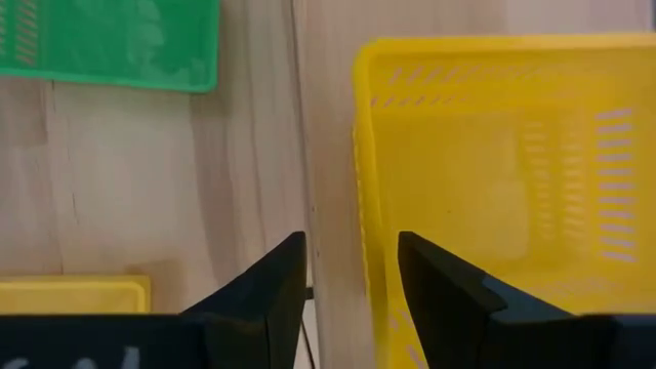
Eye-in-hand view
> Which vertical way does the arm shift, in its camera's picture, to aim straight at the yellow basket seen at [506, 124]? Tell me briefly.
Up from the camera's view.
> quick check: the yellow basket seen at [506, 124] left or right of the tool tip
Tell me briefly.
The yellow basket seen at [506, 124]? right.
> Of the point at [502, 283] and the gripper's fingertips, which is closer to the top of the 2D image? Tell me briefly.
The gripper's fingertips are closer to the top edge than the point at [502, 283].
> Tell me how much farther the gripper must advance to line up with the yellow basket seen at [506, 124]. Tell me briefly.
The yellow basket seen at [506, 124]: 77 mm.
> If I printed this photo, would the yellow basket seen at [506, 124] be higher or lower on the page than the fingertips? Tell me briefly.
In the photo, the yellow basket seen at [506, 124] appears higher than the fingertips.
